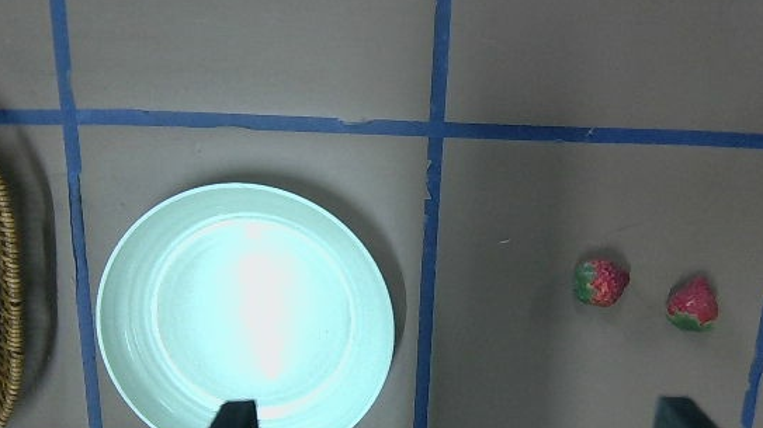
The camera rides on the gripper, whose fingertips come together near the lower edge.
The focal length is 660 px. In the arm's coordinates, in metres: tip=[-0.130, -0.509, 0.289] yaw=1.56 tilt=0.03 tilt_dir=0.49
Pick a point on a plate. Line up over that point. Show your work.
Plate: pixel (242, 292)
Going straight down, the gripper lands at: (427, 215)
Error right in the picture: about -0.127 m
Error up in the picture: about -0.050 m
Picture right, in the arm's axes = (cos(yaw), sin(yaw)) = (cos(1.56), sin(1.56)) = (0.011, 1.000)
Picture up, in the arm's axes = (-sin(yaw), cos(yaw)) = (-1.000, 0.011)
Move = error right * picture right + error up * picture up = -0.127 * (0.011, 1.000) + (-0.050) * (-1.000, 0.011) = (0.049, -0.128) m
Goal = tip + move = (-0.130, -0.509) + (0.049, -0.128) = (-0.081, -0.637) m
Distance to move = sqrt(0.049^2 + (-0.128)^2) = 0.137 m
Lined up before moving (within 0.02 m)? 0.137 >= 0.02, so no
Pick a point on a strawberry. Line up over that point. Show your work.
Strawberry: pixel (600, 281)
Going straight down, the gripper lands at: (427, 215)
Error right in the picture: about 0.109 m
Error up in the picture: about -0.041 m
Picture right, in the arm's axes = (cos(yaw), sin(yaw)) = (cos(1.56), sin(1.56)) = (0.011, 1.000)
Picture up, in the arm's axes = (-sin(yaw), cos(yaw)) = (-1.000, 0.011)
Move = error right * picture right + error up * picture up = 0.109 * (0.011, 1.000) + (-0.041) * (-1.000, 0.011) = (0.042, 0.109) m
Goal = tip + move = (-0.130, -0.509) + (0.042, 0.109) = (-0.088, -0.400) m
Distance to move = sqrt(0.042^2 + 0.109^2) = 0.117 m
Lined up before moving (within 0.02 m)? 0.117 >= 0.02, so no
